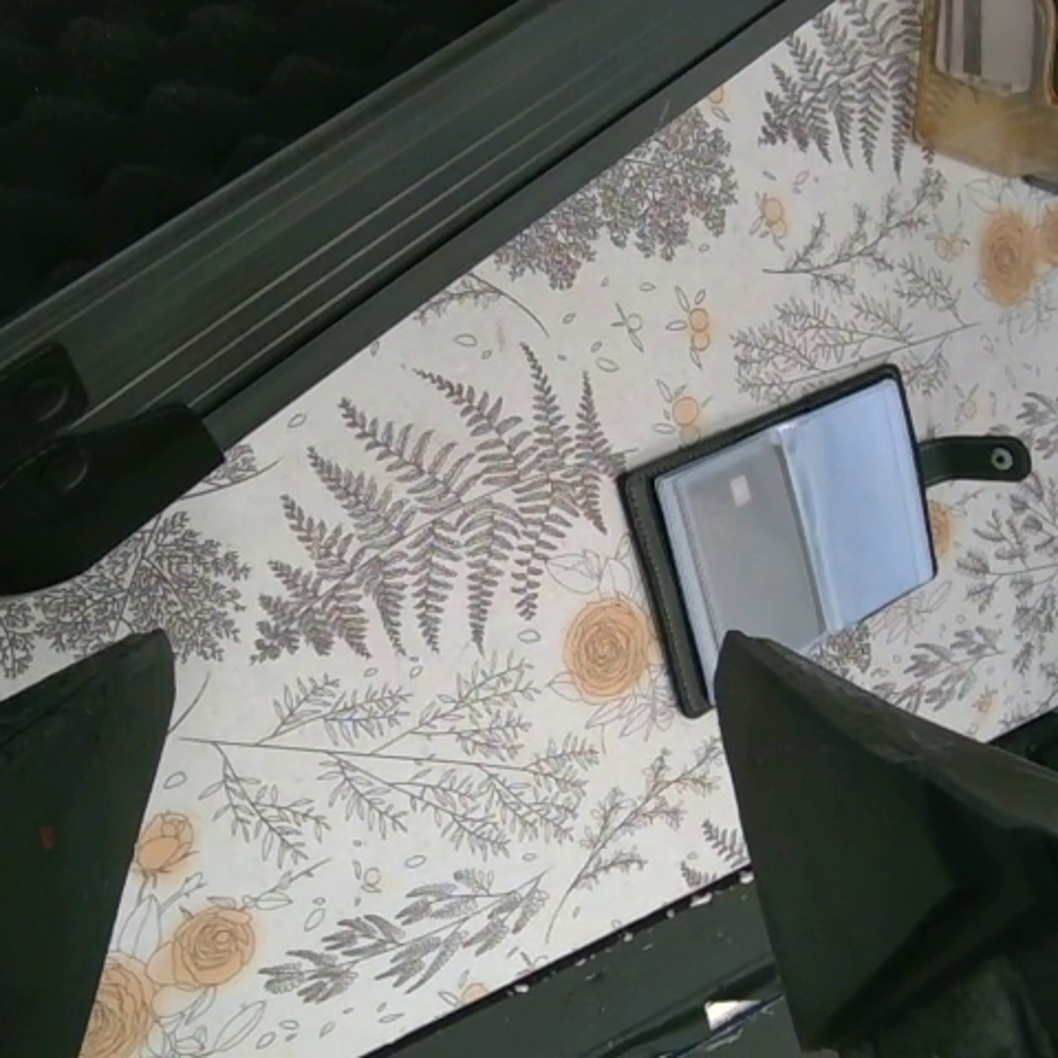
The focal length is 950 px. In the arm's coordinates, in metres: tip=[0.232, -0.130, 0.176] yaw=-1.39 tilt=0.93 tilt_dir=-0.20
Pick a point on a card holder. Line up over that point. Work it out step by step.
Card holder: at (792, 494)
Going straight down, the gripper lands at: (217, 582)
Error right in the image ≈ 0.230 m
Error up in the image ≈ 0.030 m
Image right, in the arm's axes = (cos(yaw), sin(yaw)) = (cos(-1.39), sin(-1.39)) = (0.180, -0.984)
Image up, in the arm's axes = (-sin(yaw), cos(yaw)) = (0.984, 0.180)
Move = error right · image right + error up · image up = 0.230 · (0.180, -0.984) + 0.030 · (0.984, 0.180) = (0.071, -0.221) m
Target = tip + move = (0.232, -0.130) + (0.071, -0.221) = (0.303, -0.351) m
Distance to move = √(0.071² + (-0.221)²) = 0.232 m
Lined up already (within 0.02 m)? 0.232 ≥ 0.02, so no
